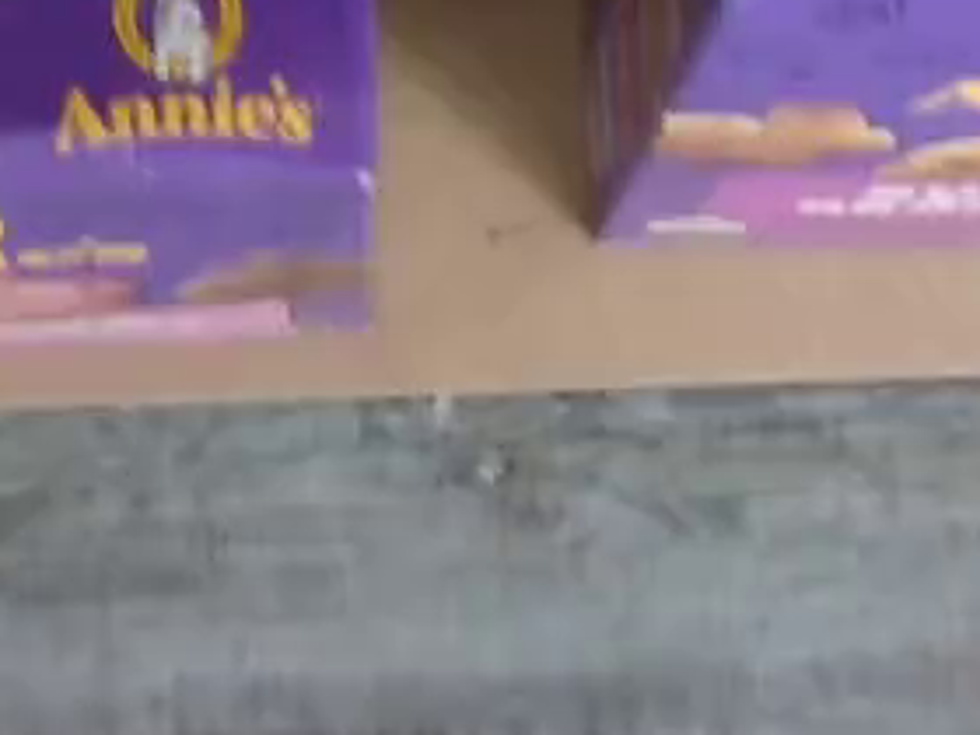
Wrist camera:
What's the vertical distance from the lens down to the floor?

roughly 523 mm

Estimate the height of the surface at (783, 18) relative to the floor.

roughly 253 mm

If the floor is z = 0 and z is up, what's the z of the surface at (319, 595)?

roughly 0 mm

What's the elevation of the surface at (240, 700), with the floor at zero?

roughly 0 mm

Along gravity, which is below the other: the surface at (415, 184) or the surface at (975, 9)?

the surface at (415, 184)

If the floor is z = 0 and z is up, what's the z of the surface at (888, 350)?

roughly 67 mm

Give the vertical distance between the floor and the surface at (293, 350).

roughly 73 mm

